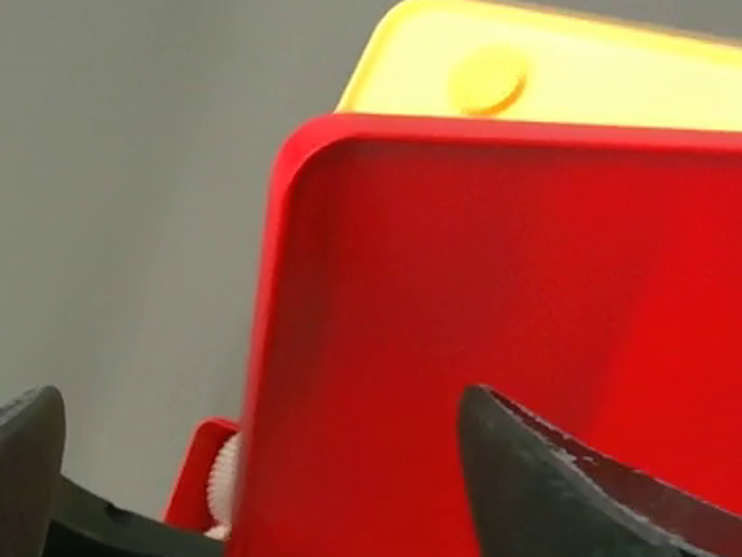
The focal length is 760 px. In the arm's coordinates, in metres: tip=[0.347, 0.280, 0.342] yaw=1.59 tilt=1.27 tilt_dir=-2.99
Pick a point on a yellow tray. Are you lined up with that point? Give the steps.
Yellow tray: pixel (447, 55)
Going straight down, the gripper lands at: (319, 433)
Gap right in the picture ≈ 0.002 m
Gap up in the picture ≈ 0.310 m
Picture right, in the arm's axes = (cos(yaw), sin(yaw)) = (cos(1.59), sin(1.59)) = (-0.019, 1.000)
Picture up, in the arm's axes = (-sin(yaw), cos(yaw)) = (-1.000, -0.019)
Move = gap right · picture right + gap up · picture up = 0.002 · (-0.019, 1.000) + 0.310 · (-1.000, -0.019) = (-0.310, -0.004) m
Target = tip + move = (0.347, 0.280) + (-0.310, -0.004) = (0.037, 0.276) m
Distance to move = √((-0.310)² + (-0.004)²) = 0.310 m
Lined up (within 0.02 m)? 0.310 ≥ 0.02, so no
